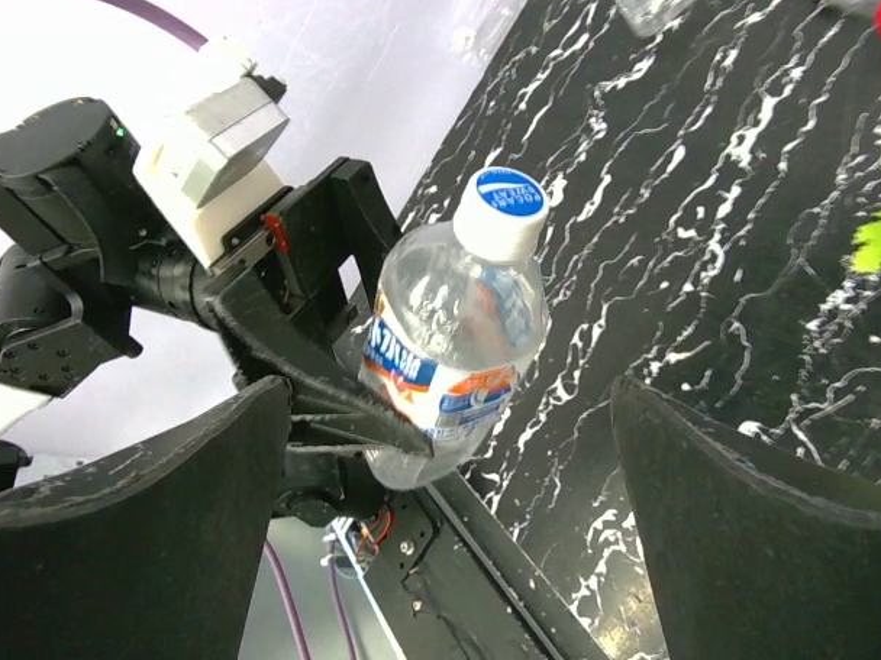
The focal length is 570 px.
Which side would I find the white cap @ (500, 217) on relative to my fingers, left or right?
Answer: right
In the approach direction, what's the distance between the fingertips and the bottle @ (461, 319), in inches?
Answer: 2 inches
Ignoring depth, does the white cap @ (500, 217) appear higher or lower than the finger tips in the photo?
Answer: higher
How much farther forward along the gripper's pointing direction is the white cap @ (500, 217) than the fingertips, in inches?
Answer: 3 inches
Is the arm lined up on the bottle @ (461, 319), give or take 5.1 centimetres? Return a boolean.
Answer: true
